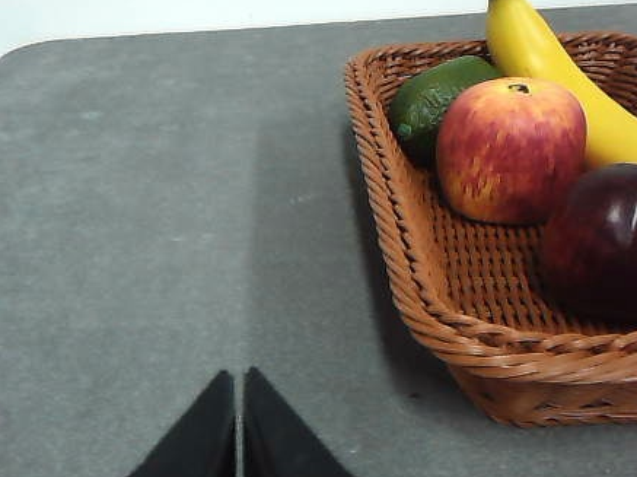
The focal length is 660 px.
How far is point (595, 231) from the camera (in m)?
0.251
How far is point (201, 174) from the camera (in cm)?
43.4
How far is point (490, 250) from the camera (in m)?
0.326
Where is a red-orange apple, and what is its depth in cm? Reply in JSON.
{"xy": [509, 148], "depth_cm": 30.8}
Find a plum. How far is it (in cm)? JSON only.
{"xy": [623, 239], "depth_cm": 24.3}
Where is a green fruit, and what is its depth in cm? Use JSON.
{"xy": [436, 101], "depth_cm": 36.8}
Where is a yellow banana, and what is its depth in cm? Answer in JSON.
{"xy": [557, 70], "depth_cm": 36.7}
